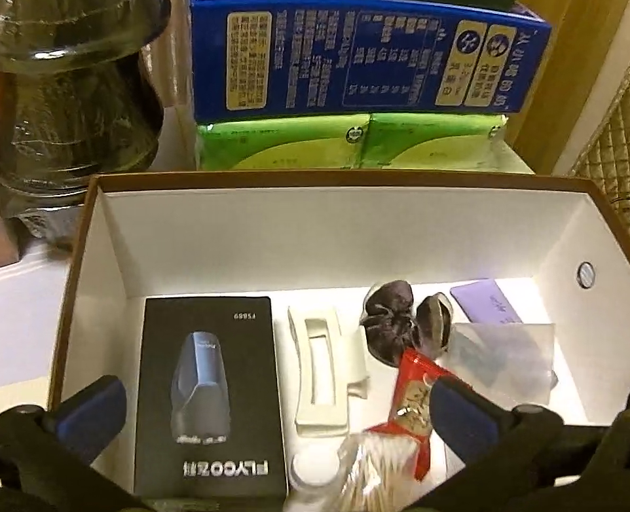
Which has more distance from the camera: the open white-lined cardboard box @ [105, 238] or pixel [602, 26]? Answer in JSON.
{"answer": "pixel [602, 26]"}
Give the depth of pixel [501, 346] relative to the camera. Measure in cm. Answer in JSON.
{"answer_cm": 31.4}
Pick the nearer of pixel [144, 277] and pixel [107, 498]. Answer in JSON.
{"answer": "pixel [107, 498]"}
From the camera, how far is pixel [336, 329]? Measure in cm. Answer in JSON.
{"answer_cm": 31.7}
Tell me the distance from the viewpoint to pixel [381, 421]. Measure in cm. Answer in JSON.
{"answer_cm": 30.7}
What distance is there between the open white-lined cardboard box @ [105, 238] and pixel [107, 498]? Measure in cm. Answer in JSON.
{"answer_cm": 24.1}
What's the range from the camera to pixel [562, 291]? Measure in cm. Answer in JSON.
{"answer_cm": 36.2}
